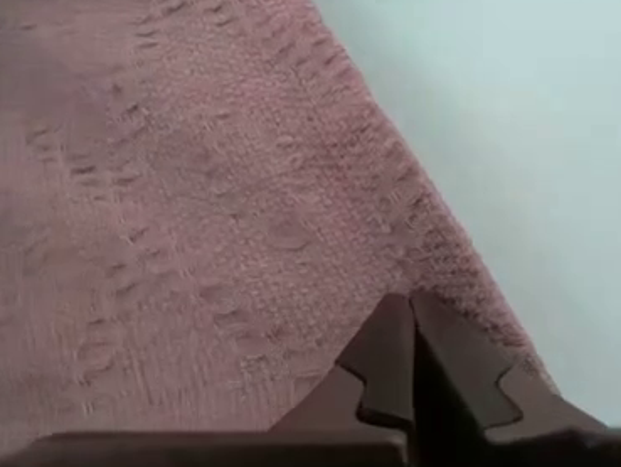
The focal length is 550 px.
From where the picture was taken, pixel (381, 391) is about 6.6 centimetres away.
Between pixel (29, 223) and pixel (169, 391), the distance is 5.2 centimetres.
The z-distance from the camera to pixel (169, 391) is 11.1 centimetres.
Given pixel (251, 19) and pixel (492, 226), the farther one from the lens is pixel (251, 19).
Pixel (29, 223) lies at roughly 12.8 centimetres from the camera.
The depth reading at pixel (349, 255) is 11.1 centimetres.
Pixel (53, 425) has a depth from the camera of 11.4 centimetres.
